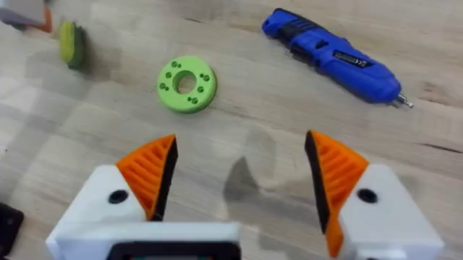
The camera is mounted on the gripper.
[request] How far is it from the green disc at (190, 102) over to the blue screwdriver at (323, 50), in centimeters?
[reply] 20.2
